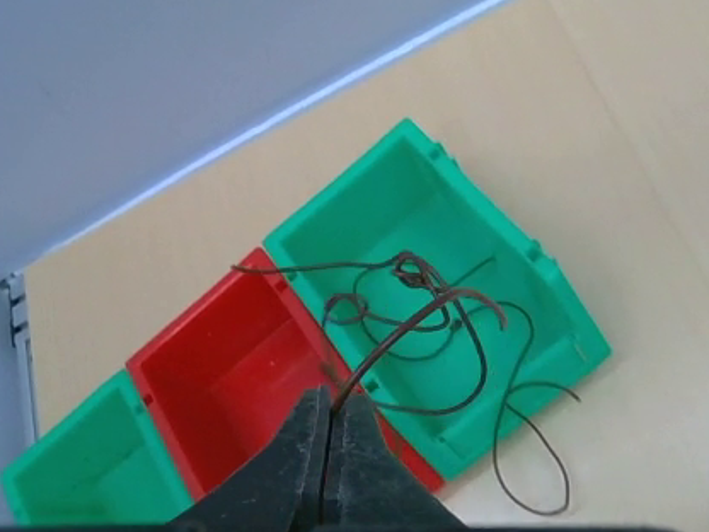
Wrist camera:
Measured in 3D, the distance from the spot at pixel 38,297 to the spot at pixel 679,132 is 533 millimeters.
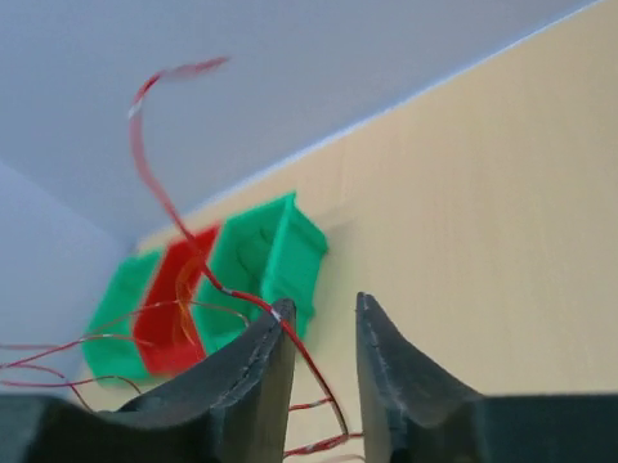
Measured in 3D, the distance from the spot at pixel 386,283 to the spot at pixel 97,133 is 588 millimeters.
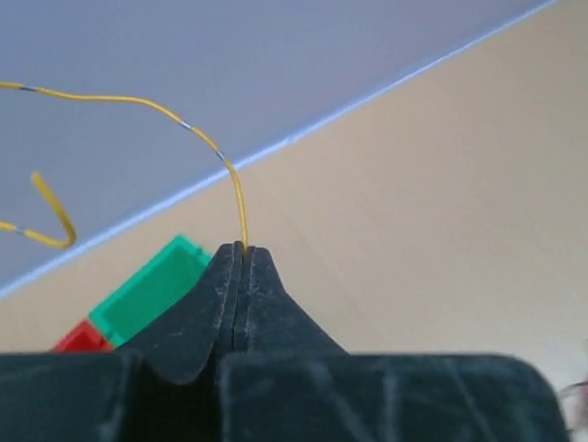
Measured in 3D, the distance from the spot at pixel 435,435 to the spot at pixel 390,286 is 543 millimeters.
